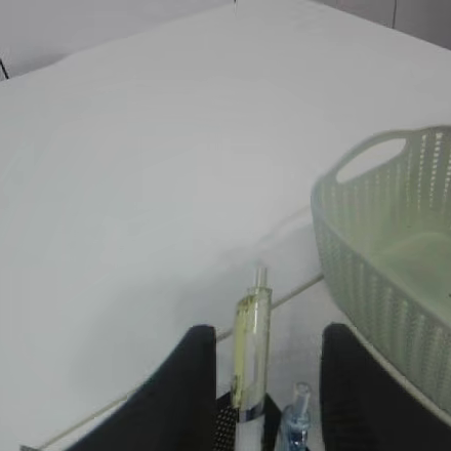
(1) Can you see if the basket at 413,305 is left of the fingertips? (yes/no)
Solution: no
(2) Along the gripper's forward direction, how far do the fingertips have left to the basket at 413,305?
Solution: 13.1 cm
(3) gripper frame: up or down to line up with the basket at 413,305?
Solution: down
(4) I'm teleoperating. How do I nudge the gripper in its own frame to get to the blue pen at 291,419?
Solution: right 1.0 cm, down 6.3 cm, forward 5.1 cm
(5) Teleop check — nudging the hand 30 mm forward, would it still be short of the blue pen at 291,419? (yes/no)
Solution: yes
